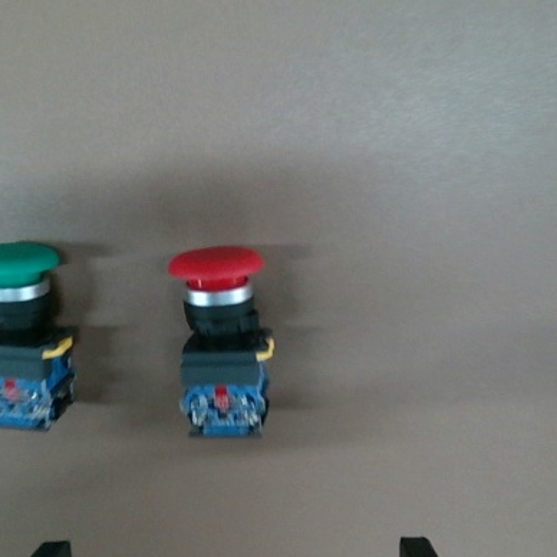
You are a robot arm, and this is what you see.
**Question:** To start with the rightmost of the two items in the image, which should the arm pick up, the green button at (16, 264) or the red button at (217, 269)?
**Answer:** the red button

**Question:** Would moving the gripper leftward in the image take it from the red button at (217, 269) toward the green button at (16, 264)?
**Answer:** yes

